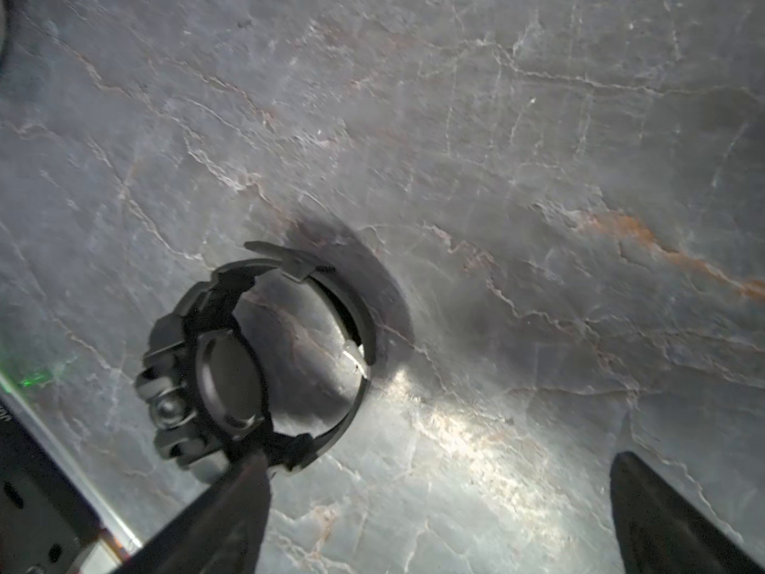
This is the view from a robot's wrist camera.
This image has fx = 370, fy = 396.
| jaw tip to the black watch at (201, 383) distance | 0.08 metres |
